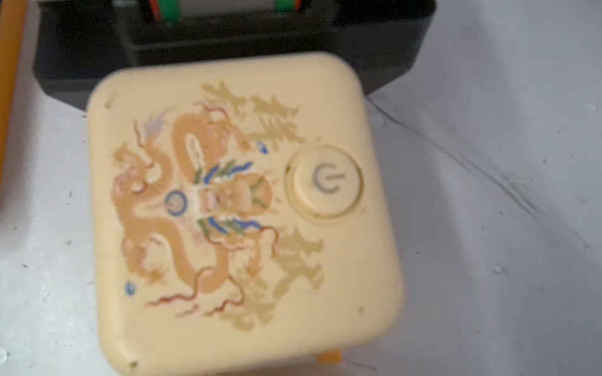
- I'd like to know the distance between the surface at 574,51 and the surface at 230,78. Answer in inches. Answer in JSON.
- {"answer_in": 7.4}
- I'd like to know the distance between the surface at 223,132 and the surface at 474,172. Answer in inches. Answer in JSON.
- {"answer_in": 5.3}
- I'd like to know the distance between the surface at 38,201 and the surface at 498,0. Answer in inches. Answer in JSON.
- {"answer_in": 8.7}
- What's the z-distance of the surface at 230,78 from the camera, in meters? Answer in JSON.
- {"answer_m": 0.084}
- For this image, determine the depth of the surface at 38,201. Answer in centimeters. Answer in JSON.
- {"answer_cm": 16.3}
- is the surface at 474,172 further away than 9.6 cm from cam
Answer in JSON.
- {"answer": true}
